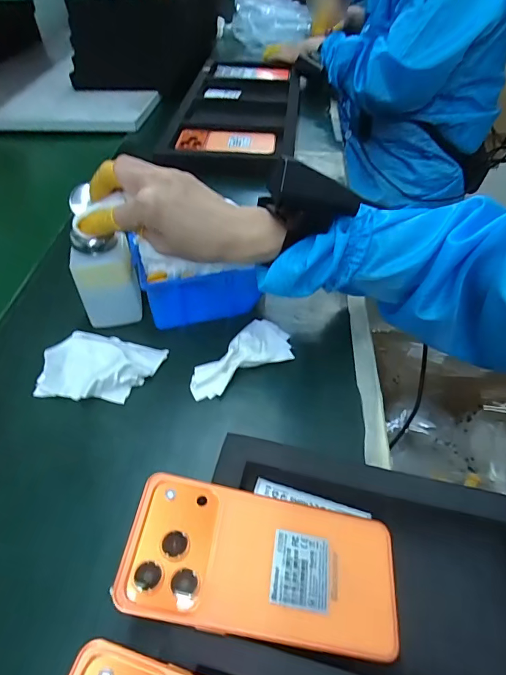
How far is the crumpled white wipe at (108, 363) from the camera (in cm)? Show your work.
Edge pixels: (44, 352), (162, 363)
True size parallel to the image plane ≈ 10.7 cm
Size in pixels = √((162 - 44)² + (363 - 352)²) = 119 px
Focal length ≈ 410 px
Depth = focal length × true size / size in pixels = 410 × 10.7 / 119 = 36.9 cm
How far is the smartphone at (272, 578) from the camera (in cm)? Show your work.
Edge pixels: (127, 542), (396, 600)
True size parallel to the image plane ≈ 16.6 cm
Size in pixels = √((396 - 127)² + (600 - 542)²) = 275 px
Depth = focal length × true size / size in pixels = 410 × 16.6 / 275 = 24.7 cm
